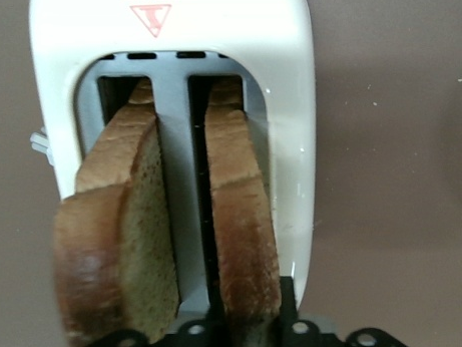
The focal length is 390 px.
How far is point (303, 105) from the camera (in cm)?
17.9
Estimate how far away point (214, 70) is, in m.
0.173
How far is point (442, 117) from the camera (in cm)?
33.6
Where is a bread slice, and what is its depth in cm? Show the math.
Location: (245, 238)
Edge pixels: (215, 235), (272, 230)
Size in the image = √((272 − 215)² + (235 − 230)²) = 57 px
Actual size ≈ 1.9 cm
Distance = focal length × actual size ÷ size in the image = 390 × 1.9 ÷ 57 = 13.0 cm
